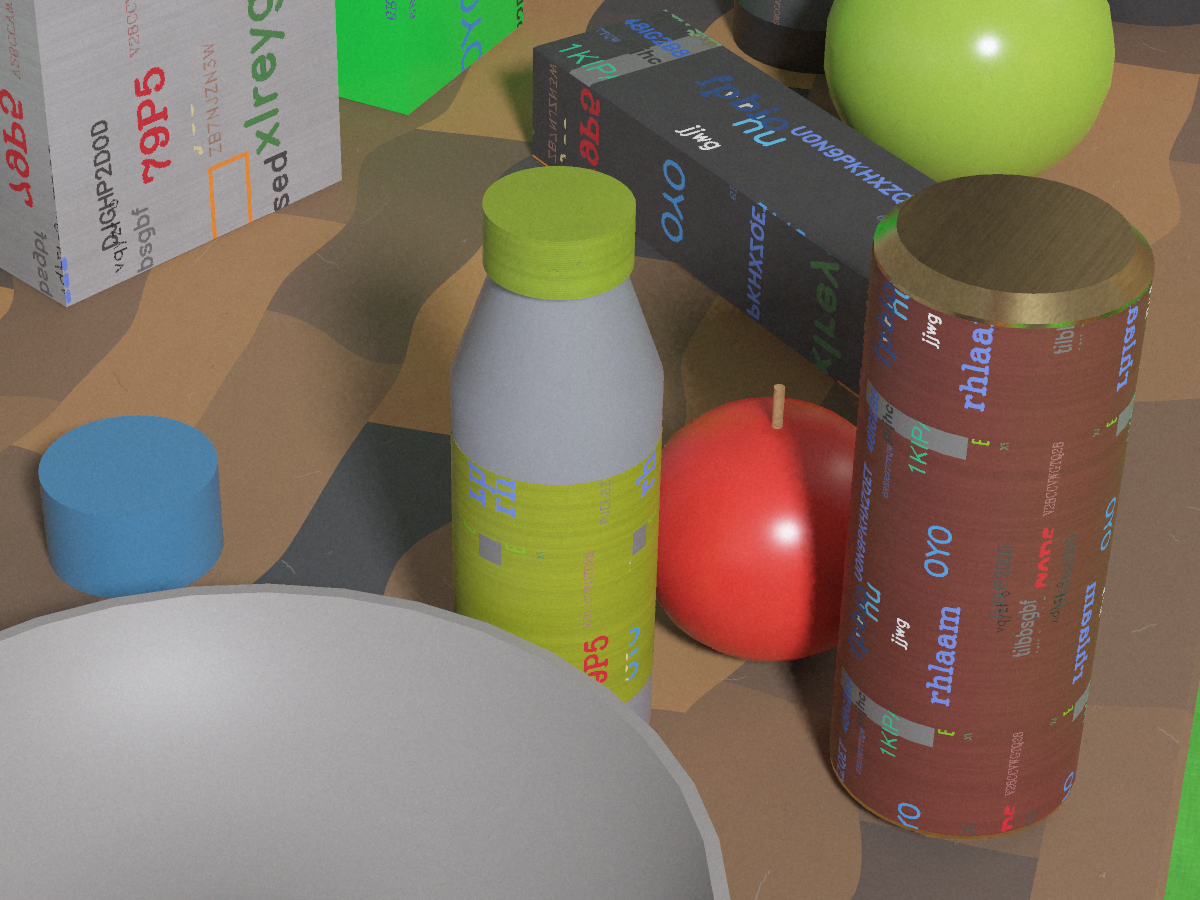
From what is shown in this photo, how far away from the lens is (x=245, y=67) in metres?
0.754

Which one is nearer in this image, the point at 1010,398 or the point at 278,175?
the point at 1010,398

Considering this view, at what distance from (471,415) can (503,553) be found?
3.1 cm

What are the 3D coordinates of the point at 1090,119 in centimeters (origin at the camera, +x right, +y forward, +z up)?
(14.0, 78.2, 9.4)

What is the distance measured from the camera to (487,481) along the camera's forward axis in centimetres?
55.1

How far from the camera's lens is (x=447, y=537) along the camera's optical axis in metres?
0.660

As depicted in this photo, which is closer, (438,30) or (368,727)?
(368,727)

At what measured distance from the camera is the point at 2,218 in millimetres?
745

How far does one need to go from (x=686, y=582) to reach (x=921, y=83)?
220 millimetres

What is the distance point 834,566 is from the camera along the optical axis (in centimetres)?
59.1

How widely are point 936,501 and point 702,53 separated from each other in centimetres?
29.8

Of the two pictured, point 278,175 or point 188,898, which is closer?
point 188,898

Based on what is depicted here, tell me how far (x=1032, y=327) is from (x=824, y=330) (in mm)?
218

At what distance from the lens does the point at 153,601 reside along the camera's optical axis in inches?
22.44

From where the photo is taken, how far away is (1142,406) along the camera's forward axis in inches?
28.05

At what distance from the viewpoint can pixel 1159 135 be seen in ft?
2.744

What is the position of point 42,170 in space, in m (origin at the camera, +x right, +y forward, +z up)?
(-0.146, 0.721, 0.073)
